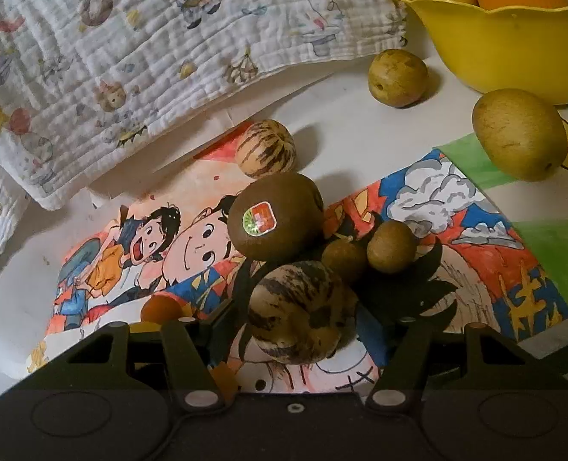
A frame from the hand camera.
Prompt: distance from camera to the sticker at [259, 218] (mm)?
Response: 187 millimetres.

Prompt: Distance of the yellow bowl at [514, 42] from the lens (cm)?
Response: 13.1 centimetres.

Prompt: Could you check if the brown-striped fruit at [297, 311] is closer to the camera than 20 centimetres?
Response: Yep.

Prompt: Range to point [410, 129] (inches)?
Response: 9.4 inches.

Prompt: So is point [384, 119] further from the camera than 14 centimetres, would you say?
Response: Yep.

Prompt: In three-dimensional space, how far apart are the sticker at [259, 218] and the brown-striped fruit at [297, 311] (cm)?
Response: 6.8 centimetres.

